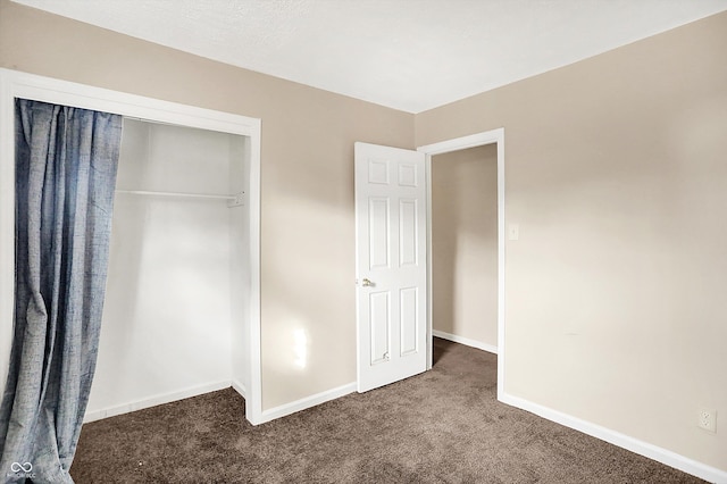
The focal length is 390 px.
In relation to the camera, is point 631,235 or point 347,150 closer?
point 631,235

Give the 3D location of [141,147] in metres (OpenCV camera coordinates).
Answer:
(-1.77, -0.76, 3.12)

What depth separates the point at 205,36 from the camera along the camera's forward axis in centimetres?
238

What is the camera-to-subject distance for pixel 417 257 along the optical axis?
3744mm

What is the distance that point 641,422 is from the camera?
2449 mm

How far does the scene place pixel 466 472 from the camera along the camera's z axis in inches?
89.2

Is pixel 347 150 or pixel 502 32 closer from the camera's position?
pixel 502 32

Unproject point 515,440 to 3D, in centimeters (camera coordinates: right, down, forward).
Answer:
(101, 132, 260)

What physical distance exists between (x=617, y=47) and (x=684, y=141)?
752 mm

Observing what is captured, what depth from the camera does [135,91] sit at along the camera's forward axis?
93.2 inches

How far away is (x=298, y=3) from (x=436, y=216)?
351 centimetres

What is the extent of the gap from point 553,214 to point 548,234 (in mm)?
155

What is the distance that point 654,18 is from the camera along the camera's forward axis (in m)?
2.21

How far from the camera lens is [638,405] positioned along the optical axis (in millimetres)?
2461

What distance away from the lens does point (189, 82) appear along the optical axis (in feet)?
8.43

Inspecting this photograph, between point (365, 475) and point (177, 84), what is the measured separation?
2660mm

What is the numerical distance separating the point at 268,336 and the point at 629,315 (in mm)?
2467

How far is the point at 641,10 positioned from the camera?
6.97ft

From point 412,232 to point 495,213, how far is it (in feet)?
4.46

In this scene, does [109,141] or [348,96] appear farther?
[348,96]

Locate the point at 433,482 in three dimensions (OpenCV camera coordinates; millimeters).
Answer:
(388, 1335, 2172)
